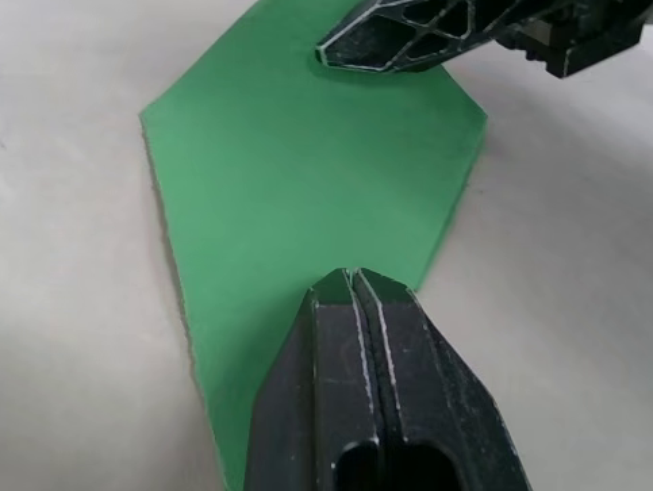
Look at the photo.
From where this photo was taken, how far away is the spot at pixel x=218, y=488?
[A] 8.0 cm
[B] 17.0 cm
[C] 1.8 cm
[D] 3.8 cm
[A]
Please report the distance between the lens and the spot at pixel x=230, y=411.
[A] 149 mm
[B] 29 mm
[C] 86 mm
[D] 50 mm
[C]
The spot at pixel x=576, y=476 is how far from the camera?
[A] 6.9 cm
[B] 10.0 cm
[B]
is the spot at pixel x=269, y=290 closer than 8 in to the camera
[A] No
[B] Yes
[B]
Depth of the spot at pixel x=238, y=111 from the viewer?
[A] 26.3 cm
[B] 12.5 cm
[B]
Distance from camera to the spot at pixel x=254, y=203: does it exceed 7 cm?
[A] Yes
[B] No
[A]
